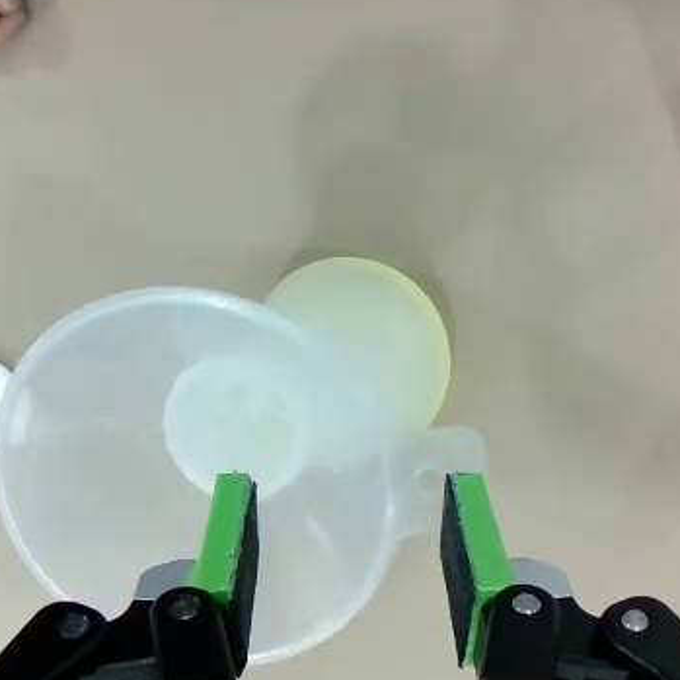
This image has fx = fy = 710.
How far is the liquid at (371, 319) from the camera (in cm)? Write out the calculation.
Physical span ≈ 9.1 cm
Edges: (308, 264), (447, 387)
Apparent span = √((447 - 308)² + (387 - 264)²) = 186 px
Depth = focal length × physical span / apparent span = 710 × 9.1 / 186 = 34.7 cm
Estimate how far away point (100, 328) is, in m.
0.145
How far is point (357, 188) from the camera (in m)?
0.359
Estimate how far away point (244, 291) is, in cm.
38.0
